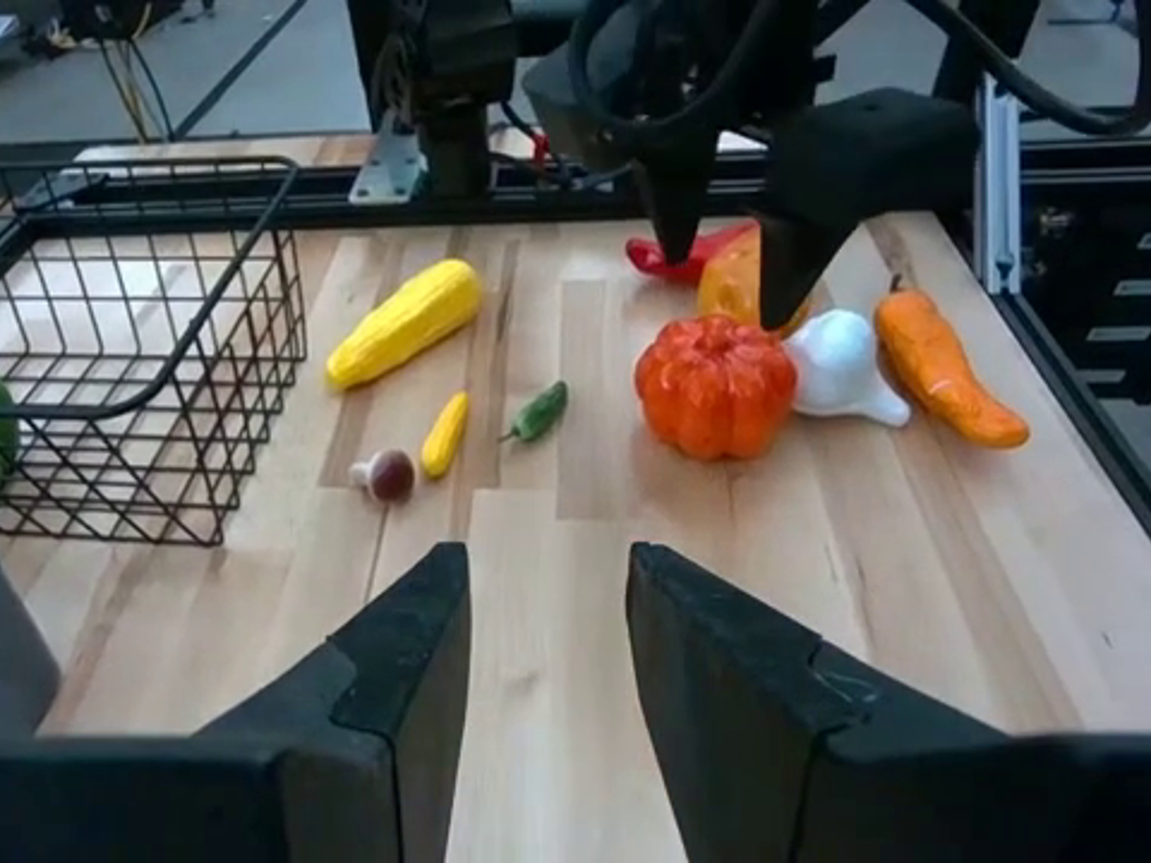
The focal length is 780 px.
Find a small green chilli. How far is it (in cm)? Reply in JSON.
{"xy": [538, 415], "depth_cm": 43.4}
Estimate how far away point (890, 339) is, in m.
0.442
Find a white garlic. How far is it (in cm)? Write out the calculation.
Position in the image: (845, 370)
Opposite edges: (838, 311), (853, 415)
Size in the image = sqrt((853 - 838)^2 + (415 - 311)^2) = 105 px
Actual size: about 5.7 cm
Depth = focal length * actual size / size in the image = 780 * 5.7 / 105 = 42.3 cm
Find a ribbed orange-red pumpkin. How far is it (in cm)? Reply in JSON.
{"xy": [718, 387], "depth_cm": 38.1}
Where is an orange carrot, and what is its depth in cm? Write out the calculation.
Position in the image: (950, 370)
Opposite edges: (915, 399), (968, 359)
Size in the image = sqrt((968 - 915)^2 + (399 - 359)^2) = 66 px
Actual size: about 3.4 cm
Depth = focal length * actual size / size in the image = 780 * 3.4 / 66 = 40.2 cm
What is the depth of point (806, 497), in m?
0.390
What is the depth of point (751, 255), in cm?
45.4
